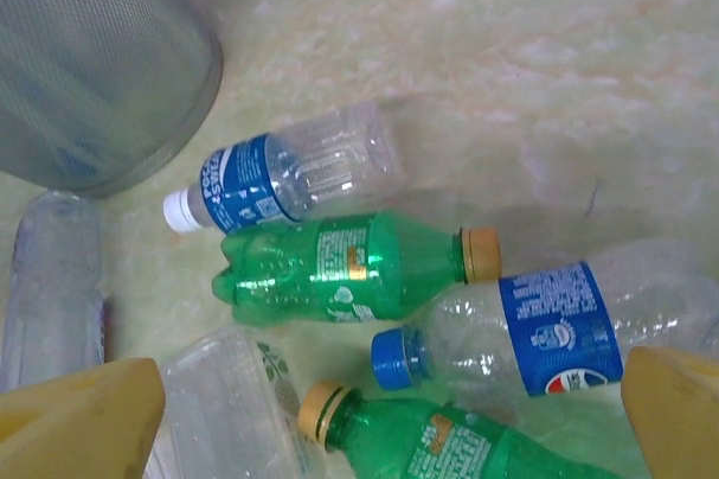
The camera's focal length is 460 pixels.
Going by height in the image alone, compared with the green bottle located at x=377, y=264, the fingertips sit lower.
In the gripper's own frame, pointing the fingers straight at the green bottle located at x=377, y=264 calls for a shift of 0.004 m left and 0.057 m down.
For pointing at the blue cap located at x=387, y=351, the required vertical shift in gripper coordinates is down.
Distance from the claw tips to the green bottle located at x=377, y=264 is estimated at 0.140 m.
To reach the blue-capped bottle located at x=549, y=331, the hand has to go right.
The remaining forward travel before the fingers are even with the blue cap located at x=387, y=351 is 0.108 m.
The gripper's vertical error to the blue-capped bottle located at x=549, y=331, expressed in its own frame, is 0.062 m down.
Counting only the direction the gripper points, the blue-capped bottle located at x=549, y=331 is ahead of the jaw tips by 0.084 m.
